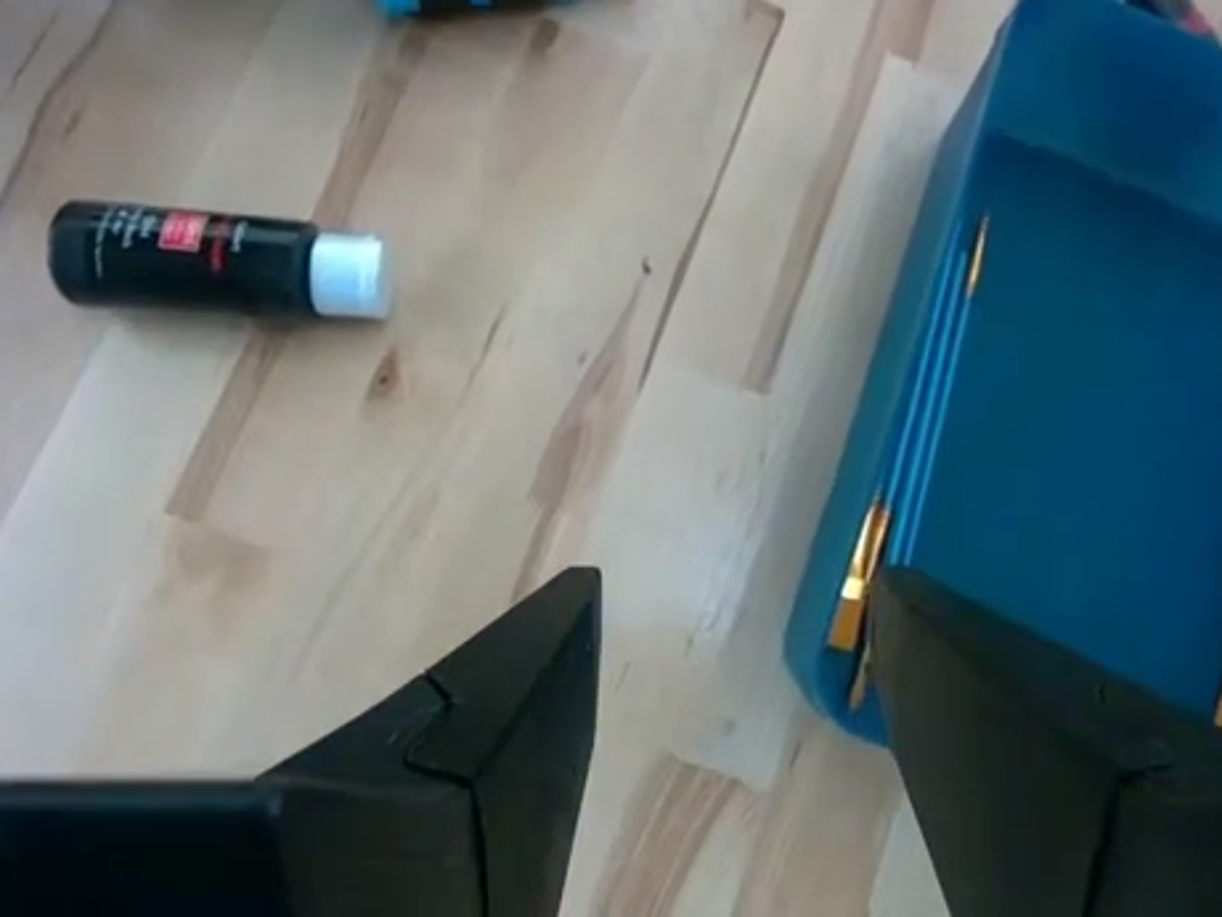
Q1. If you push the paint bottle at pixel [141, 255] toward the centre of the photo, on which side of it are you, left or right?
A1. left

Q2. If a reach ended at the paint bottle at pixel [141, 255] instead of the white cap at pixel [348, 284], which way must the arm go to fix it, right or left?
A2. right

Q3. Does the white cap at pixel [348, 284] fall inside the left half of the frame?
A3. yes

